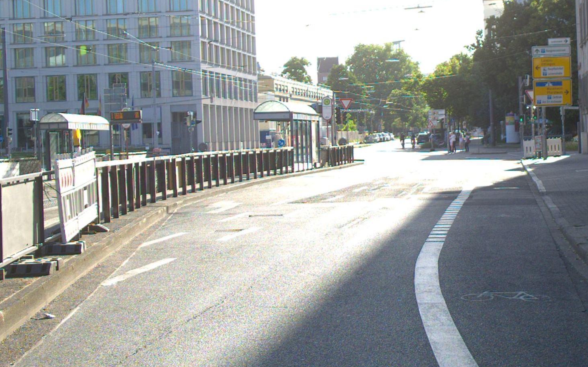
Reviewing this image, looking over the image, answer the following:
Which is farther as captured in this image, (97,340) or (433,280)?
(433,280)

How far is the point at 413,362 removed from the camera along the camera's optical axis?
9.29 meters

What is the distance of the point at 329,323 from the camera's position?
11194 millimetres

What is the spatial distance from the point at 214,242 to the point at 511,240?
13.6 feet

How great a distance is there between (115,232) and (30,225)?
14.8 feet

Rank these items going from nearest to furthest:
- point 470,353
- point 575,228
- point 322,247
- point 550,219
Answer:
point 470,353 → point 322,247 → point 575,228 → point 550,219

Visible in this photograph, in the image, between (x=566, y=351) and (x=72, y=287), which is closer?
(x=566, y=351)

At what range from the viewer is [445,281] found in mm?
14082

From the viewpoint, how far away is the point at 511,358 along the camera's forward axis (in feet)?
31.0

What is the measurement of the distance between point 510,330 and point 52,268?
16.1 ft

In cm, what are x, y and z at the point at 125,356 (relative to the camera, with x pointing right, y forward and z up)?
(-118, 970, -120)

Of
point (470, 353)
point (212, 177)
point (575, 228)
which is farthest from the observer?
point (212, 177)

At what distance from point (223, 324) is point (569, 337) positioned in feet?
9.07

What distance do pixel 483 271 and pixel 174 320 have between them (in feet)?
14.7

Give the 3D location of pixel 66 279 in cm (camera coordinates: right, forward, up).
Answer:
(-220, 1344, -92)

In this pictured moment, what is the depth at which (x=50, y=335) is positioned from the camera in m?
10.9

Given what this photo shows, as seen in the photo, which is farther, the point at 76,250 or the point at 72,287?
the point at 76,250

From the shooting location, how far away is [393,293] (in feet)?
43.3

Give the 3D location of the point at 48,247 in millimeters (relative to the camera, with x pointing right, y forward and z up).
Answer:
(-2785, 15737, -716)

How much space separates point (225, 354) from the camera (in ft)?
32.1

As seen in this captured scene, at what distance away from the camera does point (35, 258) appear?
1415 centimetres

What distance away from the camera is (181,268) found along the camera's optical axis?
1582 centimetres

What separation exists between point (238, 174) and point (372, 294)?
29.8 meters
